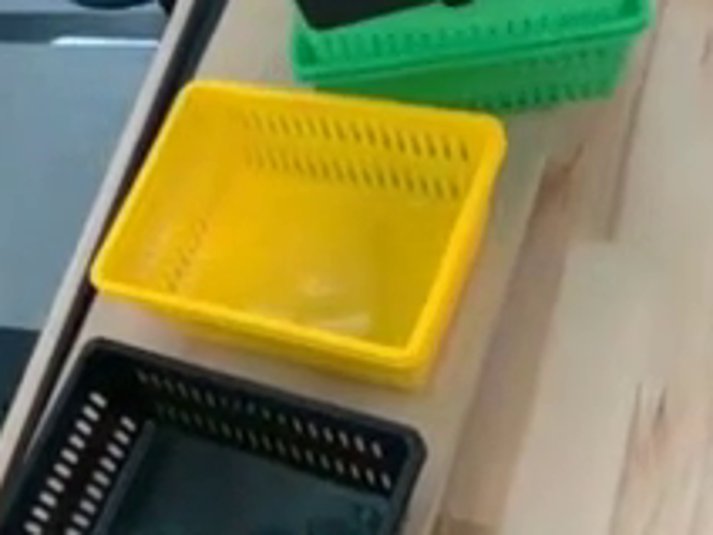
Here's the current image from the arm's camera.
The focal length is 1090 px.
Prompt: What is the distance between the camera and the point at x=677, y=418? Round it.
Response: 0.50 m

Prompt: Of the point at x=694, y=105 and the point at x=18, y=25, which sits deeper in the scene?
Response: the point at x=18, y=25

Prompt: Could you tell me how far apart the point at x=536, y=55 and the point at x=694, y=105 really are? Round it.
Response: 0.11 m

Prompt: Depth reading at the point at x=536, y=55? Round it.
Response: 0.52 m

